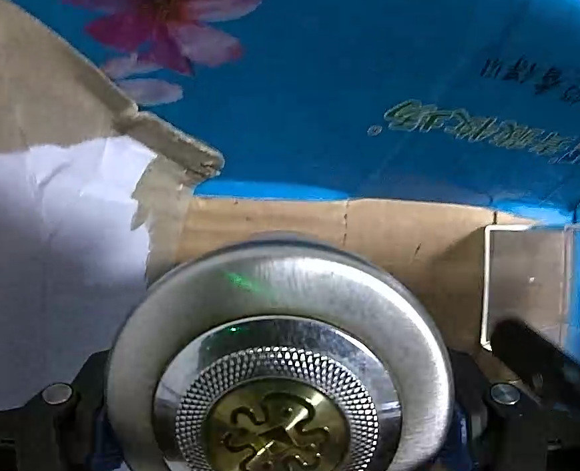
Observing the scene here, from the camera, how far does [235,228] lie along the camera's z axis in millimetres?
170

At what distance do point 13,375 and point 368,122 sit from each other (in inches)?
5.72

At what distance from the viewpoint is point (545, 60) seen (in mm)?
102

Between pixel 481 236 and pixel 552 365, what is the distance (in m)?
0.09

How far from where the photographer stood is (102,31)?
90 millimetres

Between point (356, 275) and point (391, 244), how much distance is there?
0.12m

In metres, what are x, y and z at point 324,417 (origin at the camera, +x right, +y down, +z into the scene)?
(0.007, 0.035, 0.072)

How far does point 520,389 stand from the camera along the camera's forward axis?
0.08m

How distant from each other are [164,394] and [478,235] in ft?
0.57

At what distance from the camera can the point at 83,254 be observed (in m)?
0.13

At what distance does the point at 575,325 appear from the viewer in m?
0.21

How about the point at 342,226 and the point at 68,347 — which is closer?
the point at 68,347

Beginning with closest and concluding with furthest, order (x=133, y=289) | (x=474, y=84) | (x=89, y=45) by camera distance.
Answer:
(x=89, y=45) < (x=474, y=84) < (x=133, y=289)

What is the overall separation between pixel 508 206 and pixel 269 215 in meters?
0.13

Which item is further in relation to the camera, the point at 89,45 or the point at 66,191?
the point at 66,191

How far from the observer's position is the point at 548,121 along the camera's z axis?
0.438ft

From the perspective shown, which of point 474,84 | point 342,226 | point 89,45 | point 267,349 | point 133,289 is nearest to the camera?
point 267,349

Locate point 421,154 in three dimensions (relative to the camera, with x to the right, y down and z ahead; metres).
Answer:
(0.053, -0.032, 0.157)

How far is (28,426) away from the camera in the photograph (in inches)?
2.47

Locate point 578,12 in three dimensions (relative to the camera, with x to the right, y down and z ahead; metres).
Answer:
(0.083, -0.061, 0.082)

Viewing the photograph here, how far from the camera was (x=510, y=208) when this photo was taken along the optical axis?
195 mm

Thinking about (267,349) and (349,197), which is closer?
(267,349)

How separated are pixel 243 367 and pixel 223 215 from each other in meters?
0.10
